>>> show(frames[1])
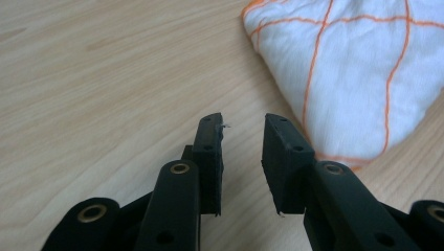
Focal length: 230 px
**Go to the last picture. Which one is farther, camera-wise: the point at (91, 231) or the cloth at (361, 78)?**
the cloth at (361, 78)

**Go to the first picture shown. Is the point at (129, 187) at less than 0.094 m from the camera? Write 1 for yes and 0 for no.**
0

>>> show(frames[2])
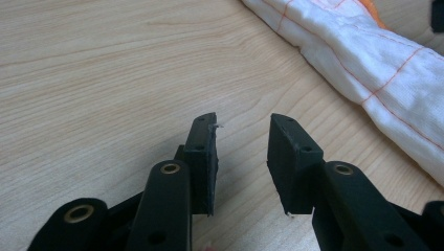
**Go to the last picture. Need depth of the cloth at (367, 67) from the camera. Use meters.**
0.156 m

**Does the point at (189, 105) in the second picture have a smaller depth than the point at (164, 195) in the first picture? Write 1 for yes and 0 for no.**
0

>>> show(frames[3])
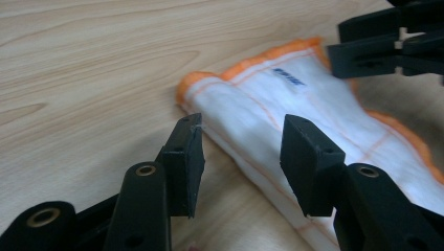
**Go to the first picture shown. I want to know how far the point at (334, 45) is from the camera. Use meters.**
0.147 m

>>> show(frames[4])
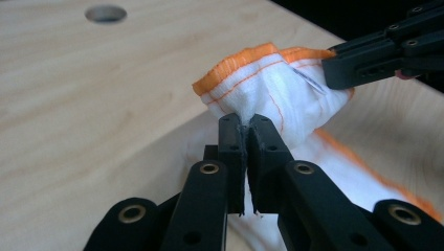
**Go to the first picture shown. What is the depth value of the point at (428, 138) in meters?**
0.143 m

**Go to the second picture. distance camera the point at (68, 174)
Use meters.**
0.107 m

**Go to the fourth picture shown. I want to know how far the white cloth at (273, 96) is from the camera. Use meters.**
0.112 m

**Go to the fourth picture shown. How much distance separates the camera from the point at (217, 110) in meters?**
0.111 m

